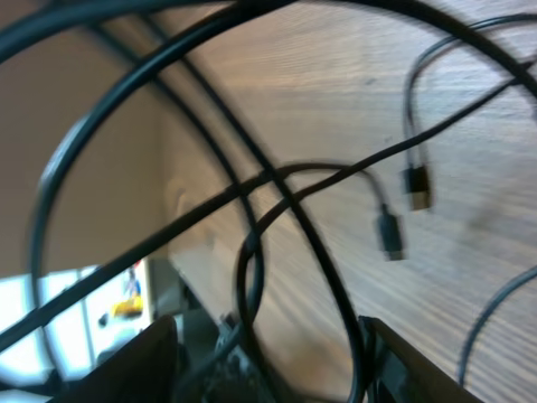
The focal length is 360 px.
Prompt: The smaller plug located at (421, 200) - right of the hand or not? Return JSON.
Response: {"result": true}

Prompt: Would the smaller plug located at (421, 200) remain out ahead of the end effector after it moves 30 centimeters forward? Return JSON.
Response: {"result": false}

